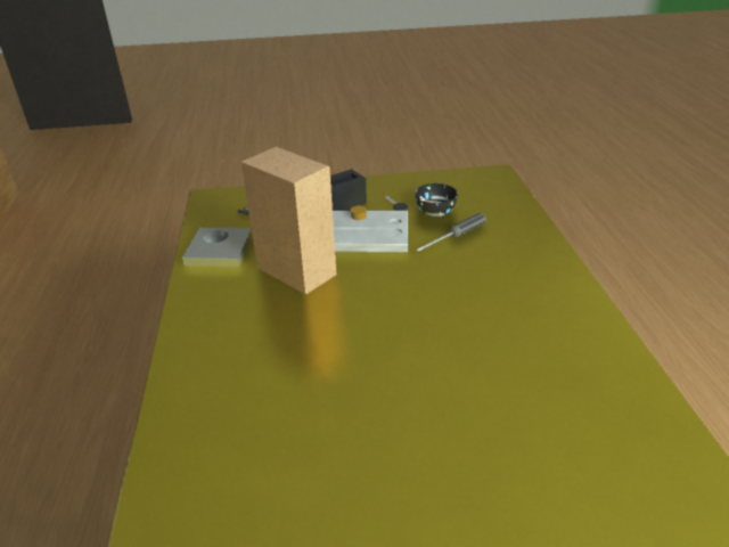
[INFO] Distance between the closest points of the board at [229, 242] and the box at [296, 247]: 1 in
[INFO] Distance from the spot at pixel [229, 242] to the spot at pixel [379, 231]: 9 in
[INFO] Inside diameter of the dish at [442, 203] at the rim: 3 in
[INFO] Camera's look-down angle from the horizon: 35°
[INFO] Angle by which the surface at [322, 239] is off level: 90°
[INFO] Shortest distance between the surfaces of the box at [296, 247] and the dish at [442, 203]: 9 in
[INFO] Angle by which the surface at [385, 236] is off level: 6°
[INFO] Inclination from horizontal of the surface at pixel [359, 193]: 90°
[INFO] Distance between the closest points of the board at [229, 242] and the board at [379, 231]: 4 in
